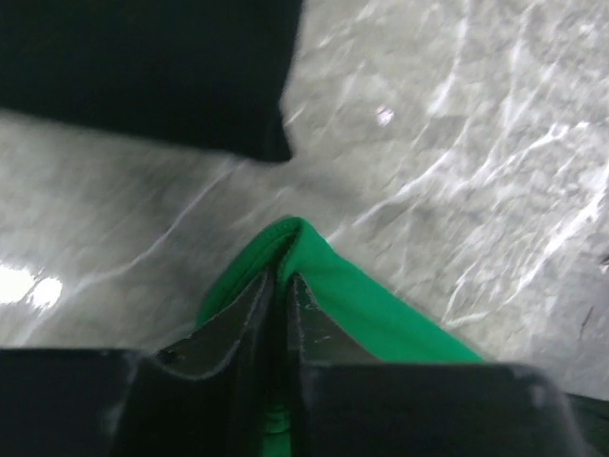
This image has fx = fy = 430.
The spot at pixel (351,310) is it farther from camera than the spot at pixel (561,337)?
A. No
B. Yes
A
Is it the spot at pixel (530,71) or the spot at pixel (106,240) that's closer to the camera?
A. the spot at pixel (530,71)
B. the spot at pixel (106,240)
B
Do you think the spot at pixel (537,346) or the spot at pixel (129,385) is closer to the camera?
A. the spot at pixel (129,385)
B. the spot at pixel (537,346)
A
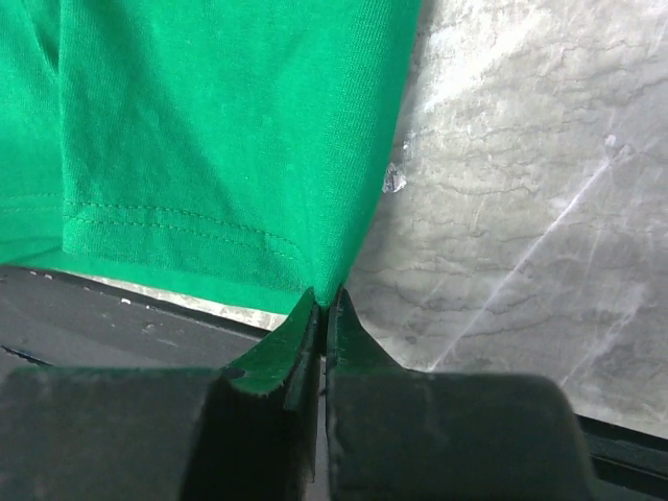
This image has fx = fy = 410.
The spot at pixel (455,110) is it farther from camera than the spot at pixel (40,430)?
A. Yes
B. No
A
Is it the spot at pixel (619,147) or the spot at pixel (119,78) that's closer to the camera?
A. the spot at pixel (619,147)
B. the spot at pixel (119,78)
A
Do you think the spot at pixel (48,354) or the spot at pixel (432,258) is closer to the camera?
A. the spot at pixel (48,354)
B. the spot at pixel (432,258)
B
